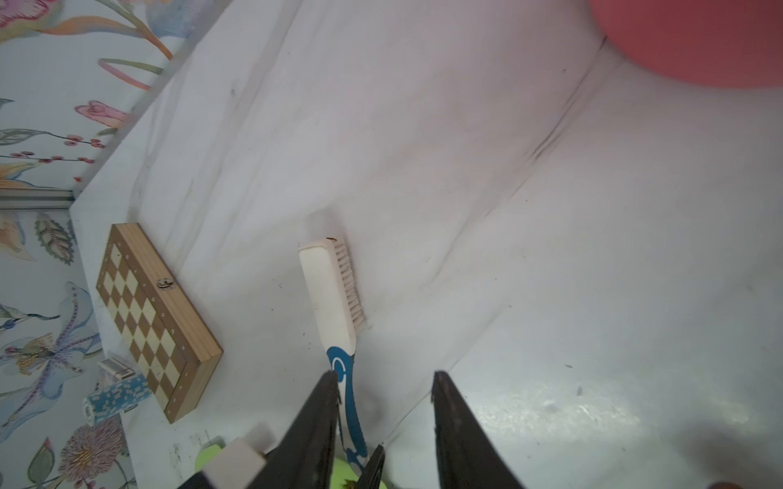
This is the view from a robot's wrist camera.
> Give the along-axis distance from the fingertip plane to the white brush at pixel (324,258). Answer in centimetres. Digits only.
13.0
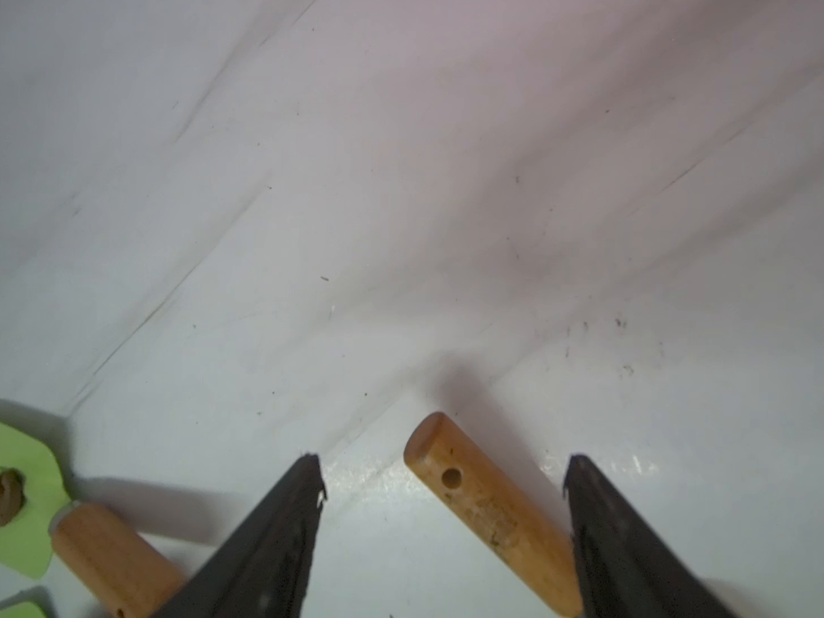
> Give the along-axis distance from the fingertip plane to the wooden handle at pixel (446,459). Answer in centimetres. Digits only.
2.8
